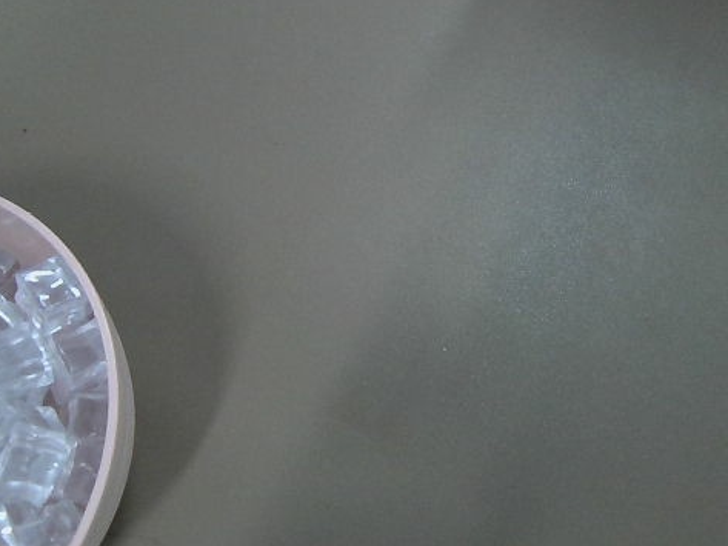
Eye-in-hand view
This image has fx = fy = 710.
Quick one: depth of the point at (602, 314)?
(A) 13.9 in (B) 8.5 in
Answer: A
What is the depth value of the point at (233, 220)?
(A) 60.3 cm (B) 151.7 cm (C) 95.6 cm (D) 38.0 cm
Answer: D
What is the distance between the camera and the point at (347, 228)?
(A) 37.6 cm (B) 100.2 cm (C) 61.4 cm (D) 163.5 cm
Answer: A
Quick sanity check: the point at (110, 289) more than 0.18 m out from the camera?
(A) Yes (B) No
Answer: A
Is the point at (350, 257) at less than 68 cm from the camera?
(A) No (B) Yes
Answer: B
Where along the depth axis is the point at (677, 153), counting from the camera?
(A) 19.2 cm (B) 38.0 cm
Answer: B
